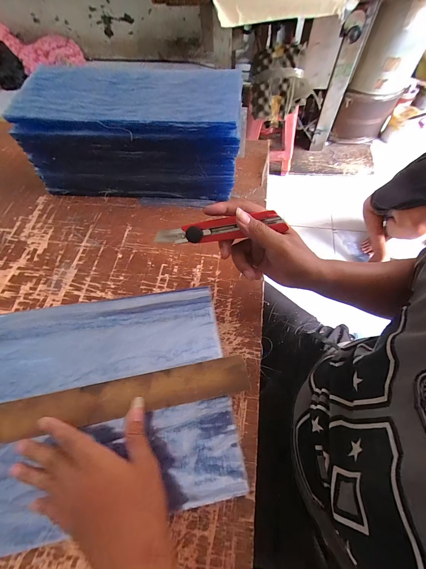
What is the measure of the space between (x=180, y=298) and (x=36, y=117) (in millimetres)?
370

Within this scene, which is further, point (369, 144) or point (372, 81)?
point (369, 144)

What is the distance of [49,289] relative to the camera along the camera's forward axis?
0.43 metres

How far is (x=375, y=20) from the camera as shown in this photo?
1.20 metres

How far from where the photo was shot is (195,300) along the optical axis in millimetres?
390

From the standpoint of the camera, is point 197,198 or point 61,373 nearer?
point 61,373

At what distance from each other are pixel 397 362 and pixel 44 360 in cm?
43.3

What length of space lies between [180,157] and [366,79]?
1.82 meters

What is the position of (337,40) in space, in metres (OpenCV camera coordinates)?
(0.623, -1.223, 1.270)

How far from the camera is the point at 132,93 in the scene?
42.9 centimetres

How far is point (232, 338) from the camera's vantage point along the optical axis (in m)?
0.39

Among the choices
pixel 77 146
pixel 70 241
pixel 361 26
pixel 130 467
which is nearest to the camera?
pixel 130 467

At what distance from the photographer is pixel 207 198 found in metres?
0.51

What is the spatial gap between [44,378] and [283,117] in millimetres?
1570

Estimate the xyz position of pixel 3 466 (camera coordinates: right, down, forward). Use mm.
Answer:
(-251, 217, 303)

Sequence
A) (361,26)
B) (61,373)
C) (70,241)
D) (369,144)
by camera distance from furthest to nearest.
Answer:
(369,144), (361,26), (70,241), (61,373)

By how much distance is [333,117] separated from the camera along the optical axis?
1715mm

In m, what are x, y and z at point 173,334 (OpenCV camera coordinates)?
(-0.059, 0.074, 0.376)

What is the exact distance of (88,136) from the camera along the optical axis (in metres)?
0.41

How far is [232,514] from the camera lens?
29.3 cm

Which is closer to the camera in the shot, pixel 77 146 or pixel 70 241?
pixel 77 146

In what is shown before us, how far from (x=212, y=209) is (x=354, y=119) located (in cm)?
205.2

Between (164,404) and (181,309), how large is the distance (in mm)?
133
